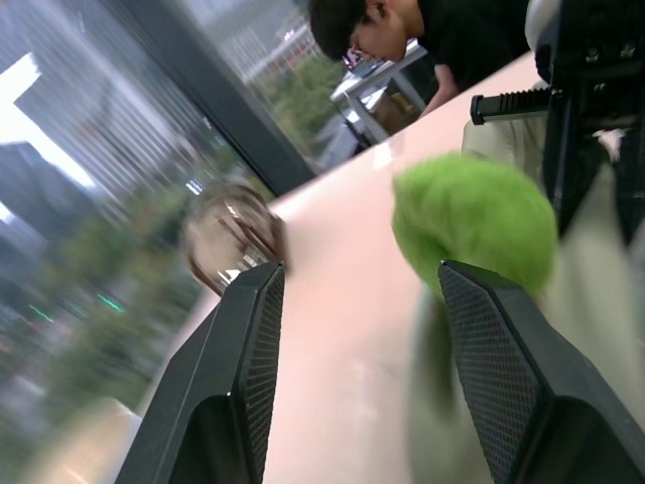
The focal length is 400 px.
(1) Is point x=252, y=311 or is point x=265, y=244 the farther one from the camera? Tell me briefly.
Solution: Point x=265, y=244 is the more distant one.
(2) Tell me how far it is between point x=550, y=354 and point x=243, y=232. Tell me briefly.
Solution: 22.2 in
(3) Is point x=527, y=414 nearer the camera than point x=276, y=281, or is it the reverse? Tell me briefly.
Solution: Point x=527, y=414 is nearer the lens.
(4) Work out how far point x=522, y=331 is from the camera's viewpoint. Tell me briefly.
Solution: I'd say 2.6 in.
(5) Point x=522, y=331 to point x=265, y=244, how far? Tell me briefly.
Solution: About 21.5 in, straight-line.
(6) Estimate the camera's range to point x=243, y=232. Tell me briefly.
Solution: Somewhere near 23.7 in.
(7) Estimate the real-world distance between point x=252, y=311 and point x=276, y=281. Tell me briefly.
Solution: Roughly 0.8 in in a straight line.
